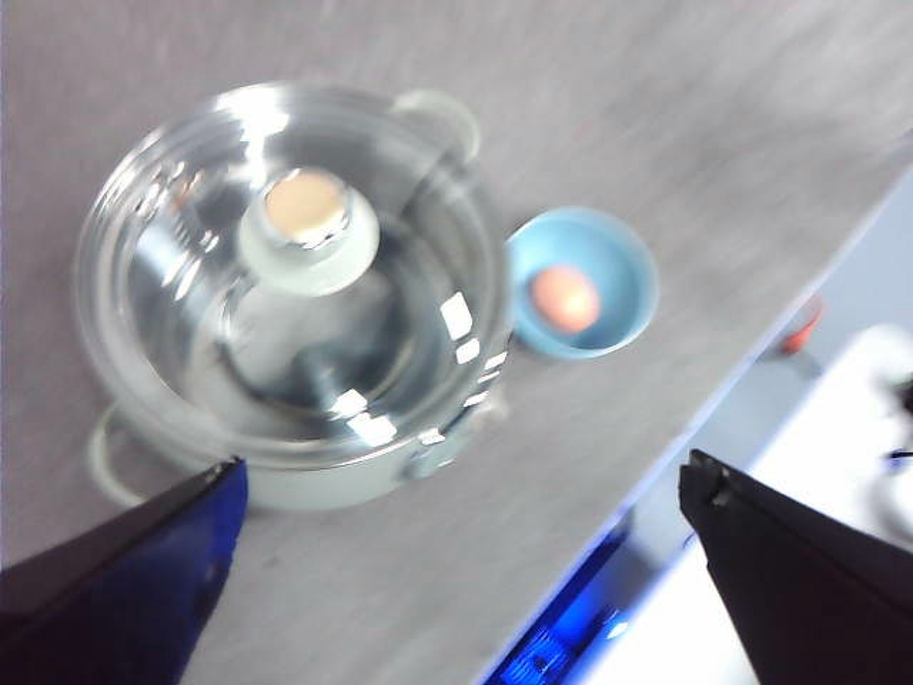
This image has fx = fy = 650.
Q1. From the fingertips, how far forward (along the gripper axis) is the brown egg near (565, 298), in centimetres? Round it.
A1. 38 cm

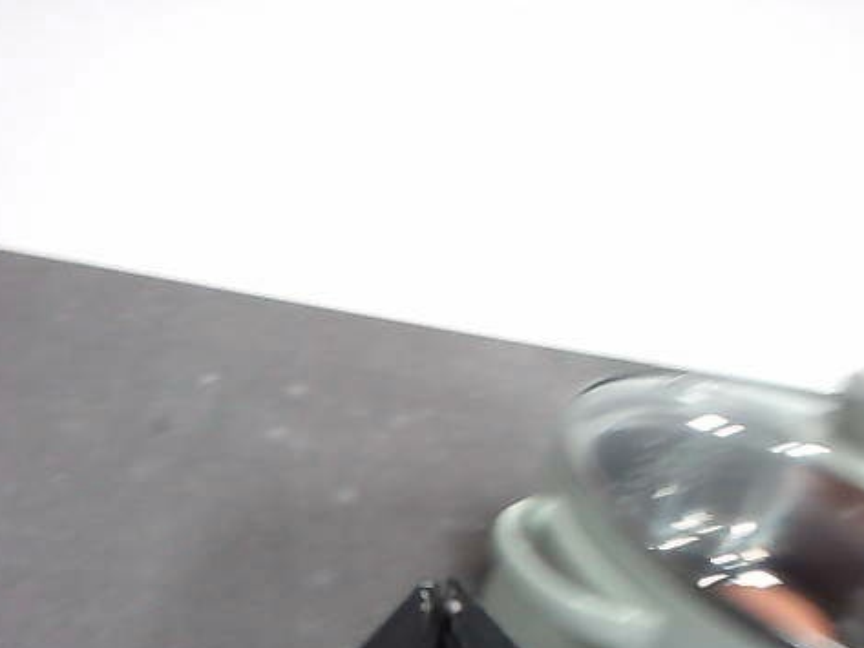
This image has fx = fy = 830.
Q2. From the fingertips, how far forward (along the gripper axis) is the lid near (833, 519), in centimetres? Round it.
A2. 19 cm

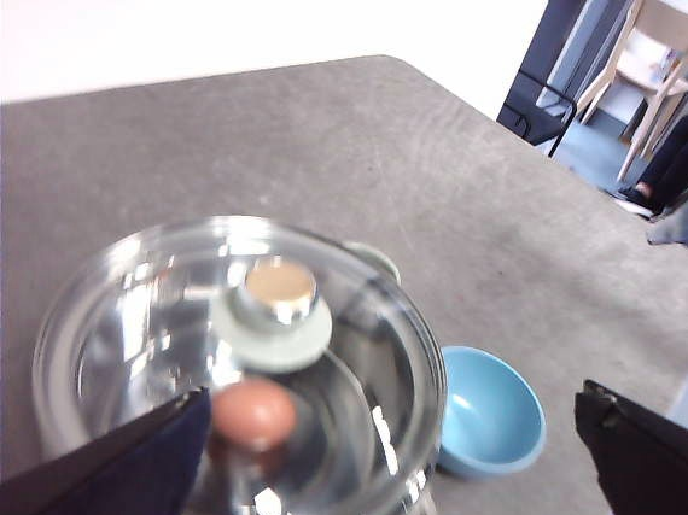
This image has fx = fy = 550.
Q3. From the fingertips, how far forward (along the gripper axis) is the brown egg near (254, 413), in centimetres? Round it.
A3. 20 cm

